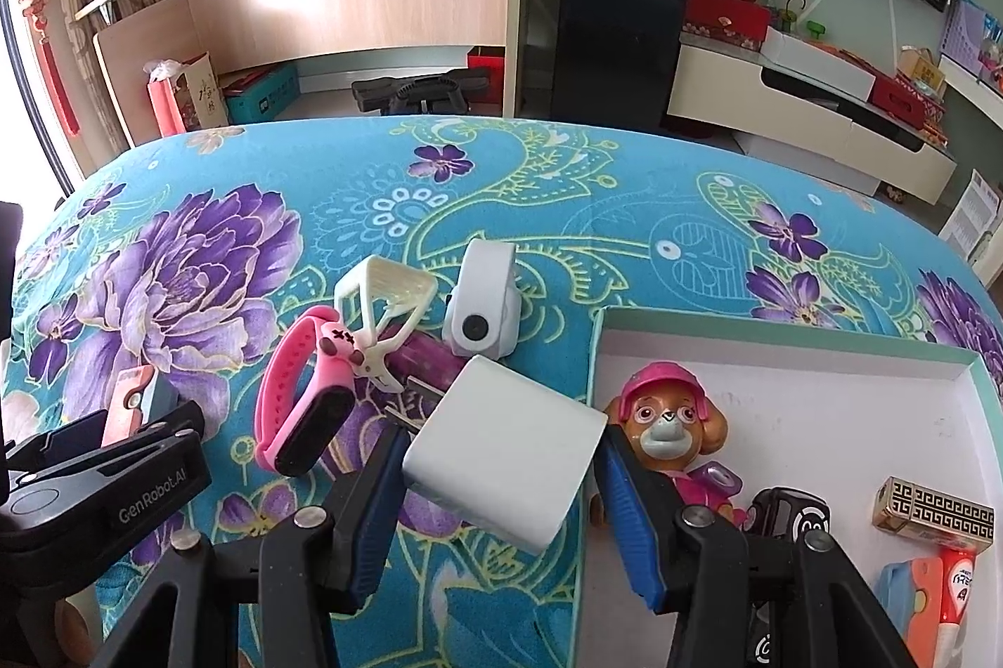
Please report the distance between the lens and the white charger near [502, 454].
about 10.3 cm
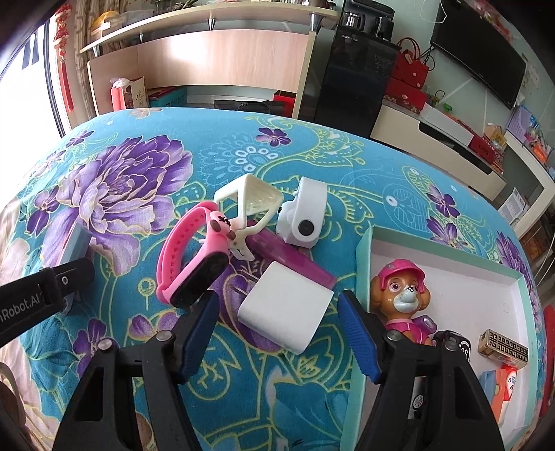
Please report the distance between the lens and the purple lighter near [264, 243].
about 15.3 cm
